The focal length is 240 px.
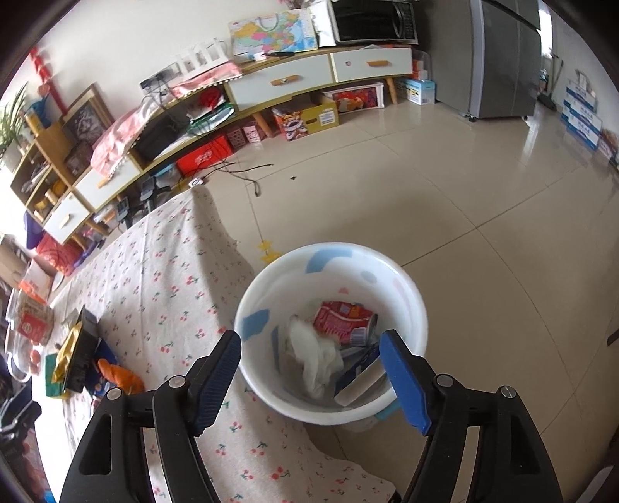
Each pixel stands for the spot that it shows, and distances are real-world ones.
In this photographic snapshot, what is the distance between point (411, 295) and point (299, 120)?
1020mm

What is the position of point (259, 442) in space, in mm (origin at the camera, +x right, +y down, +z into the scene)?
(-45, 147, 165)

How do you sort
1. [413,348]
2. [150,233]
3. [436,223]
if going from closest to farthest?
[413,348]
[150,233]
[436,223]

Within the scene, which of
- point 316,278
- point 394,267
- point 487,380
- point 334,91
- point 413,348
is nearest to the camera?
point 413,348

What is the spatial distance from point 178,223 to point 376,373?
371 mm

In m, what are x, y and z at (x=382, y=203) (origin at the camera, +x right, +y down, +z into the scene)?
(0.221, -0.212, 0.690)

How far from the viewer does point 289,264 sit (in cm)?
27.1

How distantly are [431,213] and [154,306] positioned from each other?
2.344 ft

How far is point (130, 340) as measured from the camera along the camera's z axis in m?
0.240

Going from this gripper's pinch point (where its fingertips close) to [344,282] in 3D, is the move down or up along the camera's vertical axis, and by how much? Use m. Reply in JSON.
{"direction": "up", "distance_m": 0.023}

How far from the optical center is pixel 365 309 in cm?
33.1

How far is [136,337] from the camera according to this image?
239mm

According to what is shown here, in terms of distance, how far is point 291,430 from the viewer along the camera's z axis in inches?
8.44

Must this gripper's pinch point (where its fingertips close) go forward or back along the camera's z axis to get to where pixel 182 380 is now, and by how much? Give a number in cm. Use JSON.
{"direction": "back", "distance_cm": 6.1}

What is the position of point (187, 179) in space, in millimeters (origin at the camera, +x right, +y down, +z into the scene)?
(-634, -477, 1035)

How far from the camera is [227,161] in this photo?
1031mm

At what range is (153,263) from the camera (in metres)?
0.296

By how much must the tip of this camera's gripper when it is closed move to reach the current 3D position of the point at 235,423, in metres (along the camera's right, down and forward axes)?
(-0.069, 0.098, 0.046)

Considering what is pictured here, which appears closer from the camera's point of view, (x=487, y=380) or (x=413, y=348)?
(x=413, y=348)

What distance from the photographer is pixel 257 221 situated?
758 mm

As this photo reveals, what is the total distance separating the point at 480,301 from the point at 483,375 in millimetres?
182

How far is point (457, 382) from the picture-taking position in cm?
6.7

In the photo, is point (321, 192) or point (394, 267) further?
point (321, 192)

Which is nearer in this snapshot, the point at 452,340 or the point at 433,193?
the point at 452,340

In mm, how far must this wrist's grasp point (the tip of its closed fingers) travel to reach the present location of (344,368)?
223

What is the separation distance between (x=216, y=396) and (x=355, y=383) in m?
0.250

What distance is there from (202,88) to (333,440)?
1.262 meters
